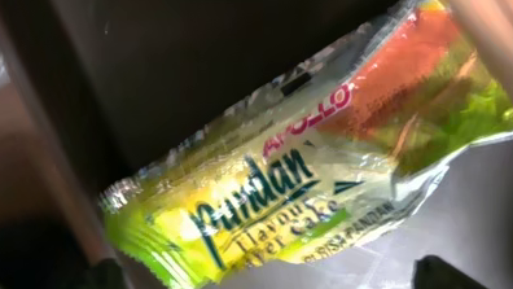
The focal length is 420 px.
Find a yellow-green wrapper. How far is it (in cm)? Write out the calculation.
Location: (316, 166)
Endpoints: (258, 91), (359, 243)
Apparent span = sqrt((359 - 258)^2 + (243 - 91)^2) = 182 px
Actual span ≈ 5.6 cm
Distance from the camera = focal length * actual span / apparent span = 420 * 5.6 / 182 = 12.9 cm
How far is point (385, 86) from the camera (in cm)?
12.2
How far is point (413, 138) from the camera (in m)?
0.118
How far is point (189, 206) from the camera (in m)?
0.126
